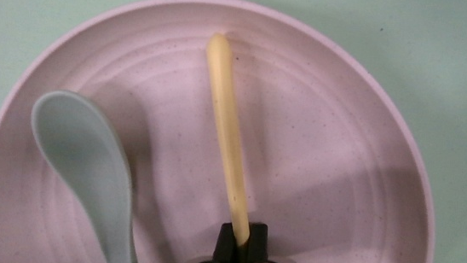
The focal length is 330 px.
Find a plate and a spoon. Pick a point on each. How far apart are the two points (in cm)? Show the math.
Plate: pixel (337, 183), depth ~ 15.7 cm
Spoon: pixel (77, 140), depth ~ 14.9 cm
Gap across the image ~ 12.1 cm
Depth gap = 15.7 - 14.9 = 0.8 cm
Distance = sqrt(gap across the image**2 + depth gap**2) = sqrt(12.1**2 + 0.8**2) = 12.1 cm
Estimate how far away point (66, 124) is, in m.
0.14
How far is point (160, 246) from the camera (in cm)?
17.3
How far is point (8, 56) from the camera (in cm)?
16.6
